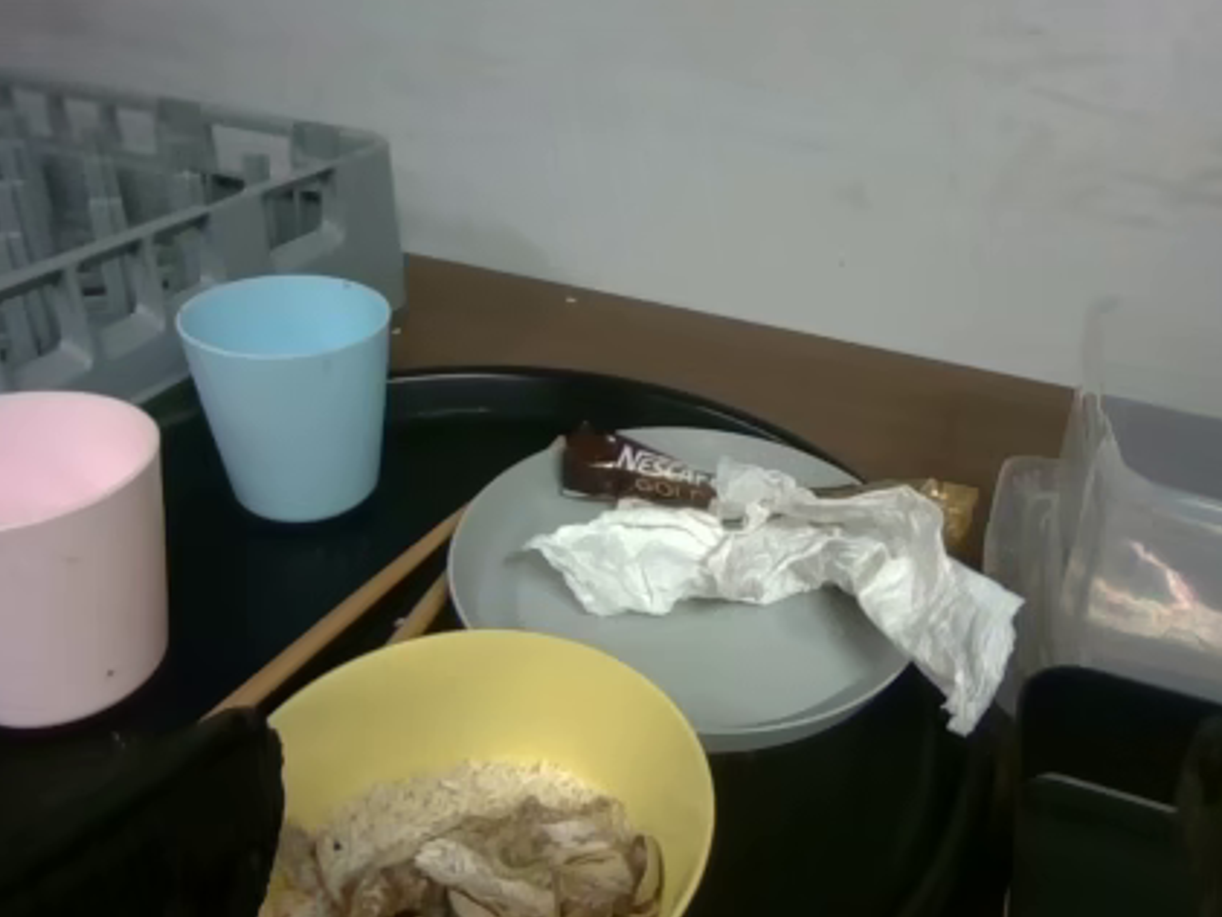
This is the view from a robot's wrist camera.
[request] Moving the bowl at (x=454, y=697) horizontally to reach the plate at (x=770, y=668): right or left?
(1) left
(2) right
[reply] (2) right
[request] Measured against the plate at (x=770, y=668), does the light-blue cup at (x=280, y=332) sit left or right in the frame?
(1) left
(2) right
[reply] (1) left
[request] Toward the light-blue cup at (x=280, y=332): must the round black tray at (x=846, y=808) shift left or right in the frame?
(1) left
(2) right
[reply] (1) left
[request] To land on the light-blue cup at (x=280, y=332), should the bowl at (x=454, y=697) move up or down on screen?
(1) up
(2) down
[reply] (1) up
